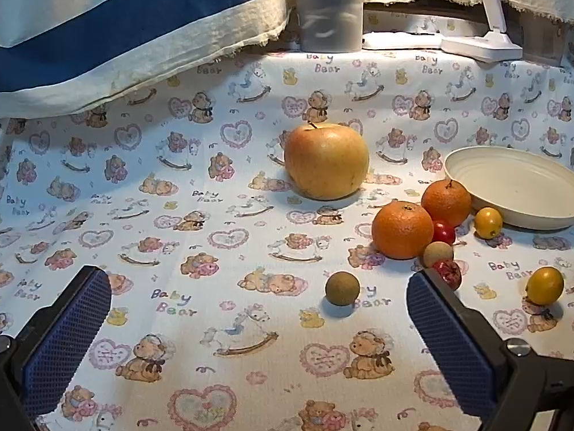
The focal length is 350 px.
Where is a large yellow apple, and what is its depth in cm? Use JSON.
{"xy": [326, 158], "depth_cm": 32.8}
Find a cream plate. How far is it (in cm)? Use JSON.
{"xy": [535, 194], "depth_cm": 31.3}
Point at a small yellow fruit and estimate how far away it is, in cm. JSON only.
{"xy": [545, 285], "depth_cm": 17.1}
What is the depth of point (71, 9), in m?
0.308
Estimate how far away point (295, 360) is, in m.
0.180
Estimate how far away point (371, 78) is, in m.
0.380
